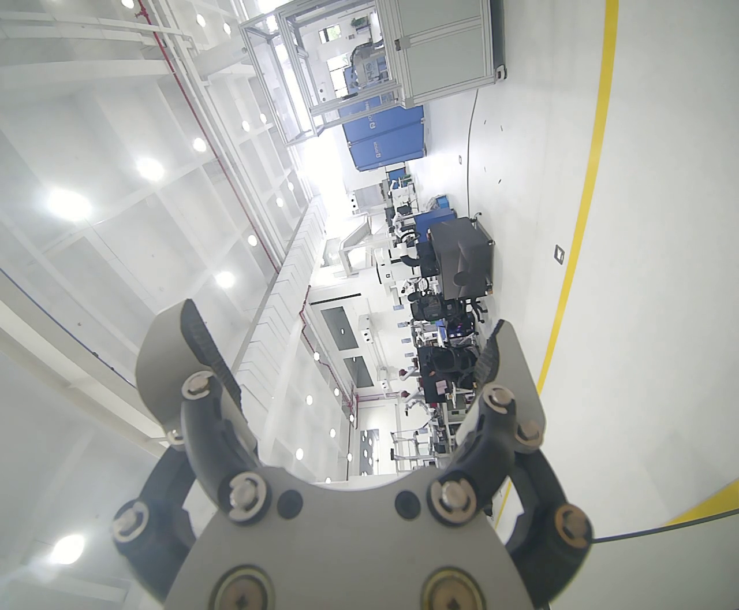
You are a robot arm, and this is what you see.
Hey, which is nearer the camera, point (x=411, y=40) or point (x=576, y=32)?
(a) point (x=411, y=40) (b) point (x=576, y=32)
(b) point (x=576, y=32)
If I'm looking through this camera, how far away is point (x=244, y=302)?
(a) 16.99 m (b) 5.74 m (c) 9.88 m
(b) 5.74 m
Depth comparison between point (x=606, y=384) and point (x=209, y=201): which is farther?
(a) point (x=606, y=384) (b) point (x=209, y=201)
(b) point (x=209, y=201)
How far into the scene is point (x=571, y=333), counting from the camera?
(a) 1.63 m (b) 3.54 m
(a) 1.63 m
Estimate the distance from the camera to point (x=224, y=512).
(a) 0.14 m (b) 0.10 m (c) 0.07 m (d) 0.20 m
(c) 0.07 m
